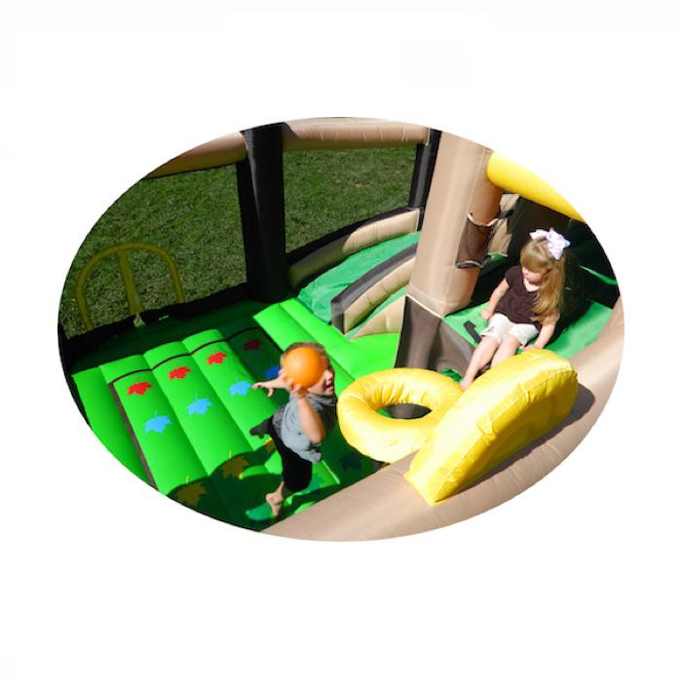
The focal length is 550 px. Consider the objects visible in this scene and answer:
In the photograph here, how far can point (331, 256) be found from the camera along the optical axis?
15.0ft

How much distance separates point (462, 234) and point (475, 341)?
25.8 inches

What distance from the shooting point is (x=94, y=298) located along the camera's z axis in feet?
16.2

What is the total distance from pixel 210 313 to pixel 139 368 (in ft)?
2.56

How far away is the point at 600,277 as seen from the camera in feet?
12.7

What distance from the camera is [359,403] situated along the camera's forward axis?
9.27 feet

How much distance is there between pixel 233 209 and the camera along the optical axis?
20.8 feet

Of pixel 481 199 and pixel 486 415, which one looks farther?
pixel 481 199

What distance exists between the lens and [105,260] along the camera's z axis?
551 centimetres

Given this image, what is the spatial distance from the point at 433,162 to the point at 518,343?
6.99 ft

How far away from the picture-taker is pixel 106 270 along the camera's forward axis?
17.4 ft

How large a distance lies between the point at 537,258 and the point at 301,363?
169 centimetres

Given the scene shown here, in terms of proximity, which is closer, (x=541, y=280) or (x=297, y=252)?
(x=541, y=280)

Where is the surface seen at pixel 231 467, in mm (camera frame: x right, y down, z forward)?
(-645, 743, 3252)

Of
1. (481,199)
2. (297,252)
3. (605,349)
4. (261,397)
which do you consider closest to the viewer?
(605,349)

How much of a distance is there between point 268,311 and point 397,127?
1.71 m

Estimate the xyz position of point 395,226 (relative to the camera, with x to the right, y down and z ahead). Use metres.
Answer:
(0.47, -0.99, 4.78)

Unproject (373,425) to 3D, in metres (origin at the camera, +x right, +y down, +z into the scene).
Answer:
(0.16, 0.40, 2.64)

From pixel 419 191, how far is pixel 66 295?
324 centimetres

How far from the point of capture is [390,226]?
4770mm

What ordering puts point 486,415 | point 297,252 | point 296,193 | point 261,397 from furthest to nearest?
point 296,193
point 297,252
point 261,397
point 486,415

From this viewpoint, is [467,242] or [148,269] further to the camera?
[148,269]

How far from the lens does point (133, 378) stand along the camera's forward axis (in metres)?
3.78
